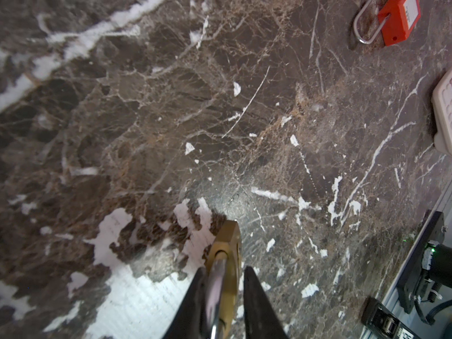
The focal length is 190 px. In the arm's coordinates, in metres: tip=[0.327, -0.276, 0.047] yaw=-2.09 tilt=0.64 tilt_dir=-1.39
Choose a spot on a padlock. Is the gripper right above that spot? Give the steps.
Padlock: at (399, 15)
Where the gripper would land: (222, 278)
Offset right in the image ~ 0.227 m
Offset up in the image ~ 0.197 m
Image right, in the arm's axes = (cos(yaw), sin(yaw)) = (cos(-2.09), sin(-2.09)) = (-0.496, -0.868)
Image up, in the arm's axes = (-sin(yaw), cos(yaw)) = (0.868, -0.496)
Move = offset right * image right + offset up * image up = 0.227 * (-0.496, -0.868) + 0.197 * (0.868, -0.496) = (0.058, -0.295) m
Goal = tip + move = (0.327, -0.276) + (0.058, -0.295) = (0.385, -0.571) m
Distance to move = sqrt(0.058**2 + (-0.295)**2) = 0.301 m
Lined up (within 0.02 m)? 0.301 >= 0.02, so no
